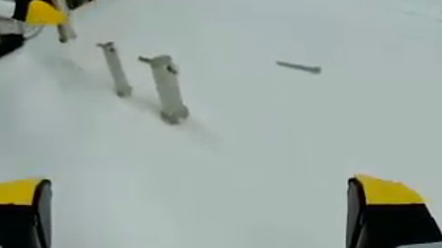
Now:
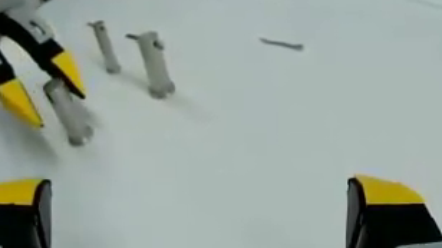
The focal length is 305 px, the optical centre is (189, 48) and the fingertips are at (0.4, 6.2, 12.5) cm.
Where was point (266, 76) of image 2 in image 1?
[282, 100]
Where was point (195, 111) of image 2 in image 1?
[209, 136]
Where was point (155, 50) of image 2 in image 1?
[169, 75]
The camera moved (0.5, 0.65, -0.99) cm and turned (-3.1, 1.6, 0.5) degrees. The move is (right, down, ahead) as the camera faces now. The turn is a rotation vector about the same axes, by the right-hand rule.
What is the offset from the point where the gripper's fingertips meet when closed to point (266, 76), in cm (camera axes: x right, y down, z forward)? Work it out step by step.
Match in image 1: (282, 100)
Lens distortion: small
With the camera's turn undone = (282, 100) rotated by (3.1, -1.6, -0.5) degrees = (272, 82)
Shift in x = 272 - 266 = 6 px, too small to triangulate
Depth by eye ≈ 29.9 cm
Right of the camera ≈ 7.7 cm
Down from the camera ≈ 2.8 cm
From the fingertips = (right, down, depth) - fingertips = (7.7, 2.8, 29.9) - (0.4, 6.2, 12.5) = (7.3, -3.4, 17.4) cm
Between the fingers? no
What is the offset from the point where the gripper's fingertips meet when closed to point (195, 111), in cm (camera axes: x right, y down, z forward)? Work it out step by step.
Match in image 1: (209, 136)
Lens distortion: small
With the camera's turn undone = (209, 136) rotated by (3.1, -1.6, -0.5) degrees = (201, 118)
Shift in y = 118 - 111 = 7 px, too small to triangulate
Depth by eye ≈ 27.5 cm
Right of the camera = (x - centre x) × depth / focal length = (195 - 189) × 27.5 / 305 = 0.5 cm
Down from the camera = (y - centre y) × depth / focal length = (111 - 48) × 27.5 / 305 = 5.7 cm
From the fingertips = (right, down, depth) - fingertips = (0.5, 5.7, 27.5) - (0.4, 6.2, 12.5) = (0.1, -0.5, 15.0) cm
Between the fingers? no
